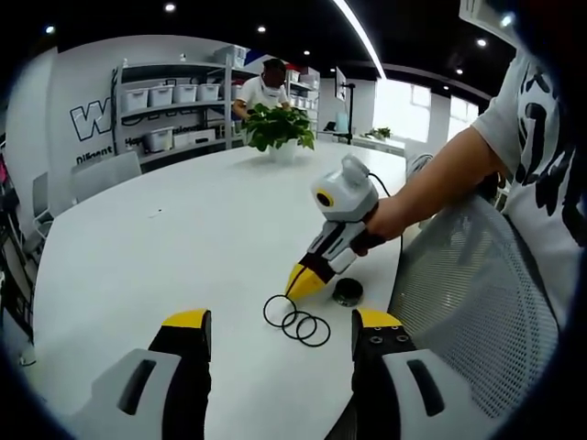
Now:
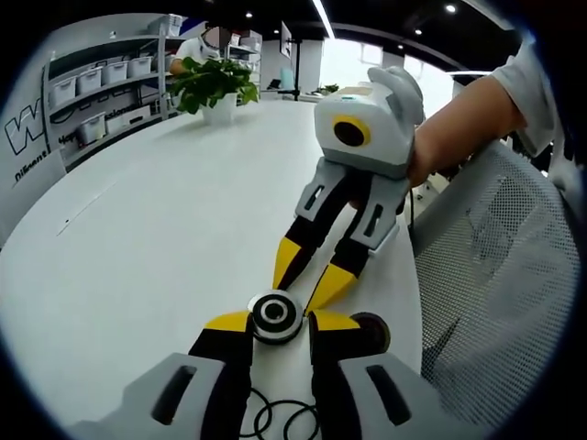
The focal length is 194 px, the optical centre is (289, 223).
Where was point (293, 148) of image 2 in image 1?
hidden
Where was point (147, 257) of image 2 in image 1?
[237, 241]
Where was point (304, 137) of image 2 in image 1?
hidden
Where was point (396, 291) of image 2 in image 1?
[377, 280]
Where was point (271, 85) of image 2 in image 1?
[327, 127]
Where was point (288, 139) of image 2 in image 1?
hidden
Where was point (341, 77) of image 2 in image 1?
[392, 120]
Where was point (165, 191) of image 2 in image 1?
[246, 208]
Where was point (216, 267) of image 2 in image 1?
[280, 251]
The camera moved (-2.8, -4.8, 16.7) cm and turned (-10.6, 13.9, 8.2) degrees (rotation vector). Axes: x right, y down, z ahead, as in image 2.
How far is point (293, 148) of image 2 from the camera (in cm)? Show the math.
In image 1: hidden, so can't triangulate
Estimated depth: about 44.8 cm
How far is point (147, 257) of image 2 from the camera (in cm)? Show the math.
In image 1: (237, 241)
Lens distortion: too large to triangulate
Estimated depth: about 17.4 cm
